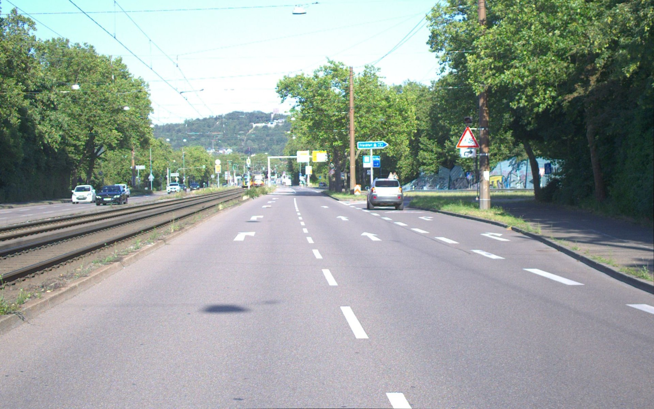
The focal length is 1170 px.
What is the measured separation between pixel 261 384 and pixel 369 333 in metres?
3.00

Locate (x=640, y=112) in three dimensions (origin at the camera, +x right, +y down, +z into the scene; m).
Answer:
(11.06, -3.04, 40.90)

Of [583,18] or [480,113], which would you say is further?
[480,113]

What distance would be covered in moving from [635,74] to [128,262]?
27.7 m

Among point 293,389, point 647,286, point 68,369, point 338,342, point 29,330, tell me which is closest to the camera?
point 293,389

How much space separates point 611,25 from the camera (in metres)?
43.7

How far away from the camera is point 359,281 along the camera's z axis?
17.4 m

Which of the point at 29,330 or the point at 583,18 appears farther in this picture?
the point at 583,18

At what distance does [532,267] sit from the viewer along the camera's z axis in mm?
20033

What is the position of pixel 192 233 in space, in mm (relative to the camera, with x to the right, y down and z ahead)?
(-3529, 894, 31191)

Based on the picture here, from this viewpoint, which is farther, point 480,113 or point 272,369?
point 480,113

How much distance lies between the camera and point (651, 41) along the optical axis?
35.5 m

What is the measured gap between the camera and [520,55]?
50.8 metres

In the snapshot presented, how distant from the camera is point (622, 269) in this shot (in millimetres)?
18895

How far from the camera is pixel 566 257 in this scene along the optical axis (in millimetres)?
22808

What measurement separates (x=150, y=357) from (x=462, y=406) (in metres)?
3.18

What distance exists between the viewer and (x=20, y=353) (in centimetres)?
1005

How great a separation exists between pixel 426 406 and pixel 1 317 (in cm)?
533

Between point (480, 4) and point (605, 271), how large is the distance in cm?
4401

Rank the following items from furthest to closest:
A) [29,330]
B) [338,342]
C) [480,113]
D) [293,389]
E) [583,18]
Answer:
[480,113]
[583,18]
[29,330]
[338,342]
[293,389]

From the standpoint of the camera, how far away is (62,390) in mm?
8312

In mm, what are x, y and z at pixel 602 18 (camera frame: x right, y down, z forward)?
(11117, -7208, 46724)

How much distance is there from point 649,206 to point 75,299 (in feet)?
88.3
